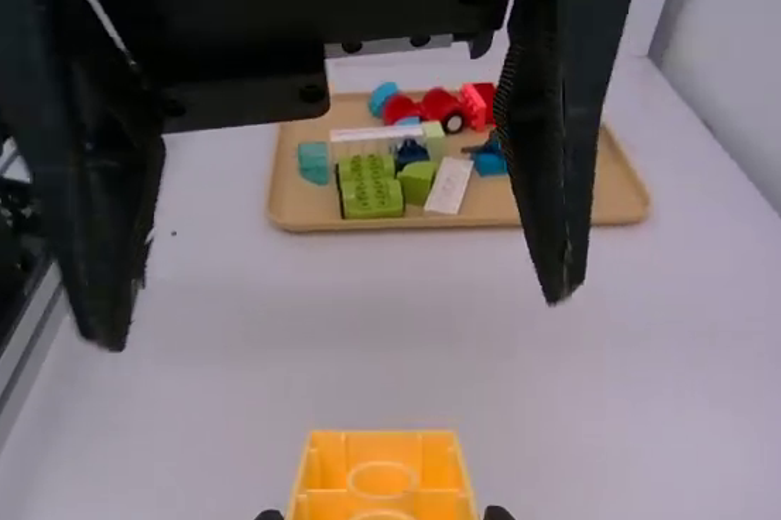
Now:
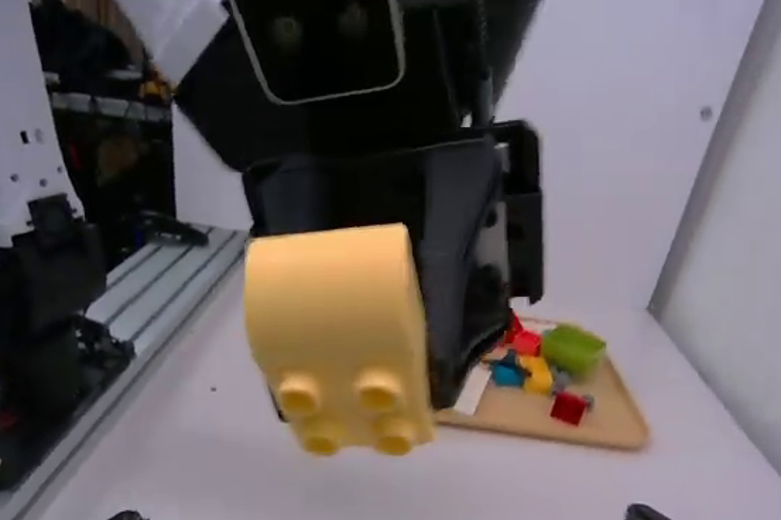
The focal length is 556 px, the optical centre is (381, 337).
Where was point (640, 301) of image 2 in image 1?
[638, 48]
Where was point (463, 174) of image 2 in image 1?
moved
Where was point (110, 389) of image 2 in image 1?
[58, 256]
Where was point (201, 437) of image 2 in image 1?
[170, 288]
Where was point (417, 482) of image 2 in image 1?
[405, 295]
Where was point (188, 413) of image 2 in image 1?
[151, 265]
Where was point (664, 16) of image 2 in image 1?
out of view
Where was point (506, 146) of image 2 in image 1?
moved
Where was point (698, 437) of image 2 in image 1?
[702, 196]
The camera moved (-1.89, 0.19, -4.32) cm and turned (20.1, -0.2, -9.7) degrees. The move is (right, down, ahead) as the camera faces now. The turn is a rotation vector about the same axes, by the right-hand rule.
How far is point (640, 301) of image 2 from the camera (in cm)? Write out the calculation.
Match in image 1: (638, 48)
Lens distortion: small
Corrected for the turn = (638, 48) rotated by (-20.1, 0.2, 9.7) degrees = (641, 305)
Parallax in y = 305 − 301 = 4 px, too small to triangulate
Depth by eye ≈ 92.0 cm
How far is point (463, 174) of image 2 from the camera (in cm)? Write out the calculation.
Match in image 1: it moved, so can't triangulate
Depth by eye ≈ 15.9 cm
